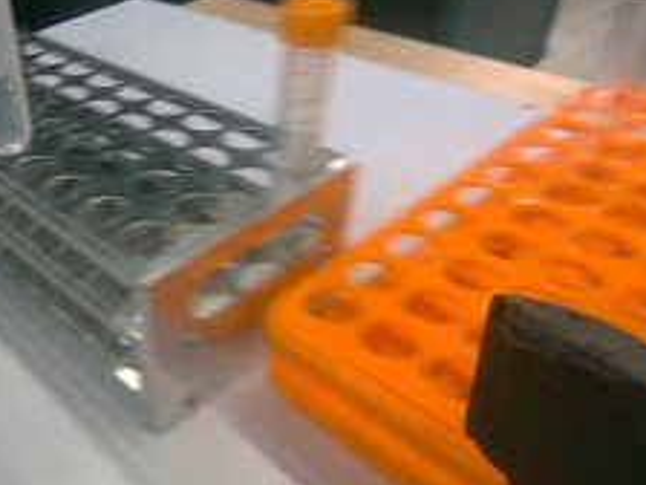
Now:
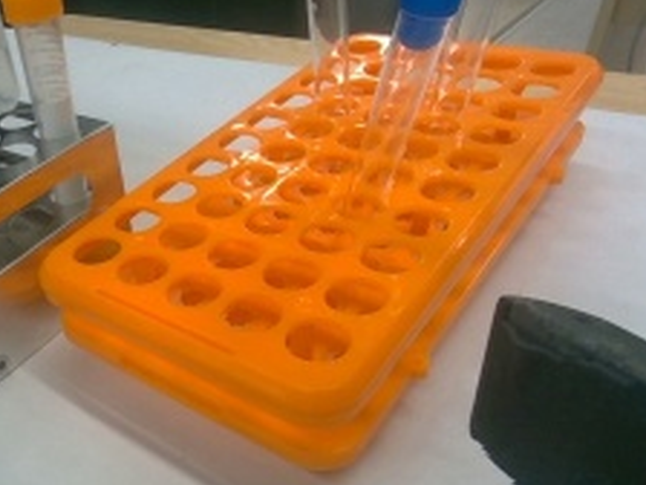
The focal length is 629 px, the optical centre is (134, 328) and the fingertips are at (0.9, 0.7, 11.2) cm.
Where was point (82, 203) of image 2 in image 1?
[308, 245]
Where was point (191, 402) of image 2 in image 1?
out of view
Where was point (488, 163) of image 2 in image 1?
out of view
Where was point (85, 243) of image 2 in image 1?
[315, 294]
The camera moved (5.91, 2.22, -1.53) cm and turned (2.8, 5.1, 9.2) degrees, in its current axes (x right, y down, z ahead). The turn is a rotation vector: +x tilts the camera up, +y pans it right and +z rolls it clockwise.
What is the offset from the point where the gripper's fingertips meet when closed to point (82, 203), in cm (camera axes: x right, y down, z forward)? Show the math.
In image 1: (308, 245)
Lens distortion: small
Without the rotation = (308, 245) rotated by (-2.8, -5.1, -9.2) degrees = (236, 256)
Shift in x = 236 − 82 = 154 px
Pixels from centre = 236 − 134 = 102 px
Depth = (focal length × move right − pixels from centre × move ahead) ÷ shift = (629 × 5.91 − 102 × (-1.53)) ÷ 154 = (3717.39 − (-156.06)) ÷ 154 = 3873.45 ÷ 154 = 25.2 cm
Right of the camera = (x − centre x) × depth ÷ focal length = (82 − 134) × 25.2 ÷ 629 = -2.1 cm
Down from the camera = (y − centre y) × depth ÷ focal length = (203 − 328) × 25.2 ÷ 629 = -5.0 cm
Offset = (right, down, depth) − fingertips = (-2.1, -5.0, 25.2) − (0.9, 0.7, 11.2) = (-3.0, -5.7, 14.0) cm
Between the fingers? no
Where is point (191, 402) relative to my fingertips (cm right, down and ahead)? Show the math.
In image 1: out of view, so can't triangulate
Depth by eye ≈ 21.0 cm
Right of the camera = (x − centre x) × depth ÷ focal length = (191 − 134) × 21.0 ÷ 629 = 1.9 cm
Down from the camera = (y − centre y) × depth ÷ focal length = (402 − 328) × 21.0 ÷ 629 = 2.5 cm
Offset = (right, down, depth) − fingertips = (1.9, 2.5, 21.0) − (0.9, 0.7, 11.2) = (1.0, 1.8, 9.8) cm
Between the fingers? no
